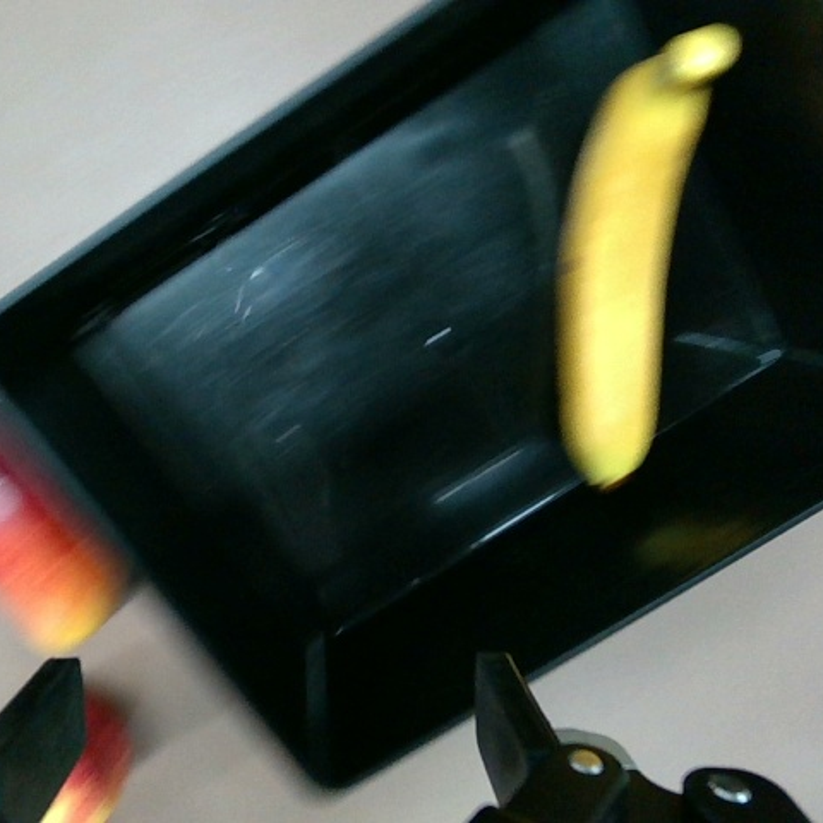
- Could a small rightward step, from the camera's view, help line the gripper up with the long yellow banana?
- Yes.
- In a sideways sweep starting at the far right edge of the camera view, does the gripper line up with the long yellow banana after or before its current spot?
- Before.
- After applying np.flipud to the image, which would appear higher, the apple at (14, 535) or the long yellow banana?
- The apple.
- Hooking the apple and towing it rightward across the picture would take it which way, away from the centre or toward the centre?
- Toward the centre.
